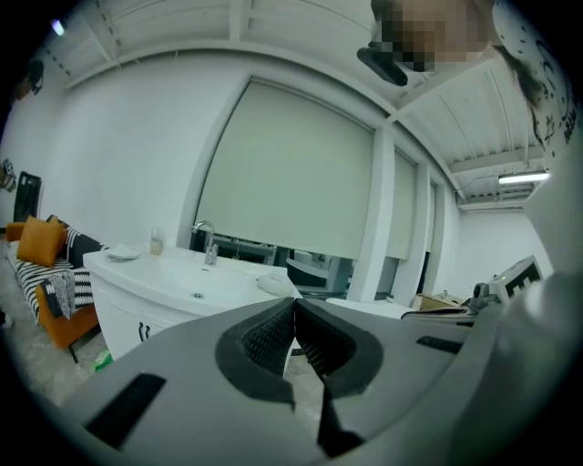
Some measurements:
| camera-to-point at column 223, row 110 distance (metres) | 0.80 |
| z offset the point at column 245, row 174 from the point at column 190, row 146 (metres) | 0.28 |
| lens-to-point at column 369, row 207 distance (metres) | 1.34 |
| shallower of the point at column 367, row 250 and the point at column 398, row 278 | point at column 367, row 250 |
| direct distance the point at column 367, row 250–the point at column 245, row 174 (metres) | 1.32 |
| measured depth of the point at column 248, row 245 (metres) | 1.60 |
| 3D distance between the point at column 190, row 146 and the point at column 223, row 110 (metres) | 0.41 |
